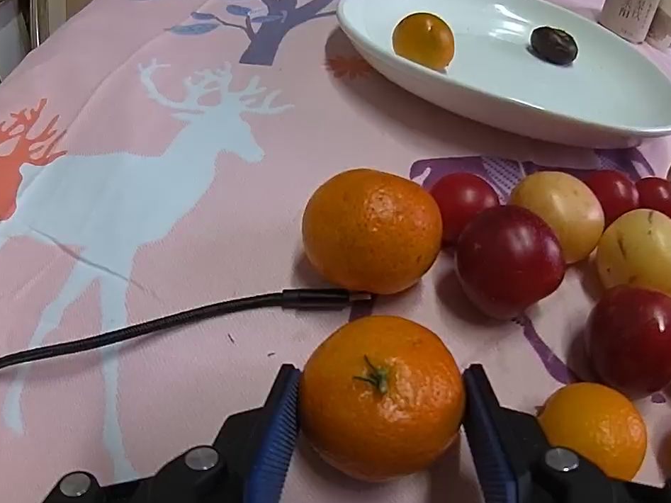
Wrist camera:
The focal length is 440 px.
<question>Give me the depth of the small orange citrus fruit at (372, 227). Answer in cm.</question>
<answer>13.1 centimeters.</answer>
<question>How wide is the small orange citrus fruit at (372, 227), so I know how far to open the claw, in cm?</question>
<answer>4.5 centimeters.</answer>
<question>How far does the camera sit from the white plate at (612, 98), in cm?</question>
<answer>27.7 centimeters.</answer>
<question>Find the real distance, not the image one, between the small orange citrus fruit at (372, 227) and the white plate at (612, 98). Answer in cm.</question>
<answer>25.8 centimeters.</answer>
